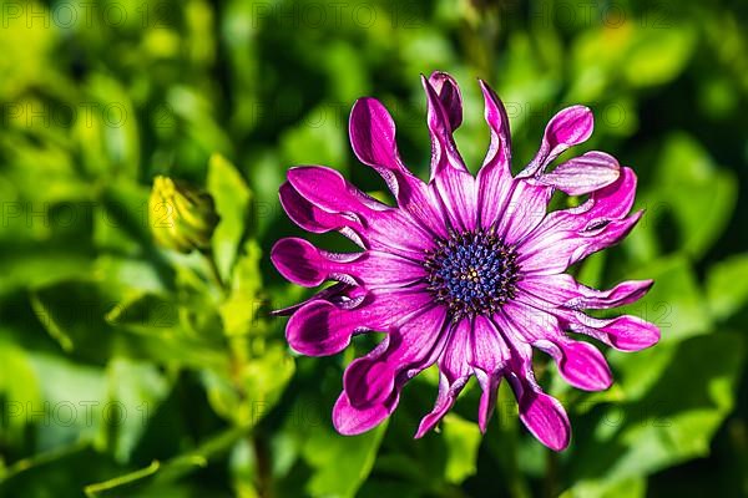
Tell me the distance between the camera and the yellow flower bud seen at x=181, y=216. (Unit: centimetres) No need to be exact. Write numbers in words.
Twenty-three centimetres.
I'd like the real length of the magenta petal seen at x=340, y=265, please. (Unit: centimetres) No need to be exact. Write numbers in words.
Two centimetres.
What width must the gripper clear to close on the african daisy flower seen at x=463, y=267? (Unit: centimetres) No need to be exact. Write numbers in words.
Six centimetres.
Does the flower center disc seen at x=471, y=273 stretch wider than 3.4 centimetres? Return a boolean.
False
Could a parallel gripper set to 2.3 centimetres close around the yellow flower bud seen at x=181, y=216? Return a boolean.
True
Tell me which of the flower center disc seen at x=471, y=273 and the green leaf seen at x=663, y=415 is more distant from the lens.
The green leaf.
